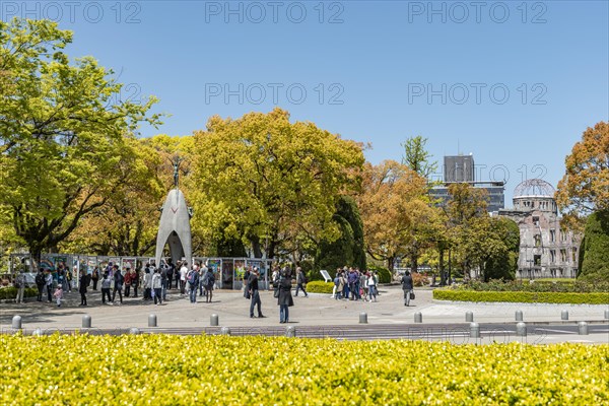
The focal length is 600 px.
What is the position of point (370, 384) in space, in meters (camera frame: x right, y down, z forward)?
(0.69, 1.87, 6.19)

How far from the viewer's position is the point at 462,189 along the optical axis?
168 ft

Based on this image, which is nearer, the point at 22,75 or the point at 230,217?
the point at 22,75

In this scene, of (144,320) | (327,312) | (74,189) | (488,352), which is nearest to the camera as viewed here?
(488,352)

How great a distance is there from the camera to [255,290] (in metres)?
21.9

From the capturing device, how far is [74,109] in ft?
86.4

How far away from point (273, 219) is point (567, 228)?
23910 millimetres

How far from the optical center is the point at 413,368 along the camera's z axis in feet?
22.8

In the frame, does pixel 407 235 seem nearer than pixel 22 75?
No

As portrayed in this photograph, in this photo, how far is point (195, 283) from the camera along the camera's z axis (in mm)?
28016

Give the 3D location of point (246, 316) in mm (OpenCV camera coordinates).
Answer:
(-2278, 4418, 23344)

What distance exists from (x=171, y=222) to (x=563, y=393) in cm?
3162

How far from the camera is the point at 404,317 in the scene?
80.6 ft

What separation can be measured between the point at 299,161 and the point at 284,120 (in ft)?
10.4

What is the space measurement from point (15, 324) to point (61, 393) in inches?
507

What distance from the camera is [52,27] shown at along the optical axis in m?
25.3

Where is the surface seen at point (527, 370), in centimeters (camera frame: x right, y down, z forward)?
(252, 190, 677)

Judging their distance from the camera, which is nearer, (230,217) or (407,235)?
(230,217)

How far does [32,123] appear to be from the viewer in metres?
26.8

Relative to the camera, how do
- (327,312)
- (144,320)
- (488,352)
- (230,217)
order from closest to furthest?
(488,352) < (144,320) < (327,312) < (230,217)

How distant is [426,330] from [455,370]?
39.5 feet

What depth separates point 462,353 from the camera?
314 inches

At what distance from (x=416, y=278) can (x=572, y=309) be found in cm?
2740
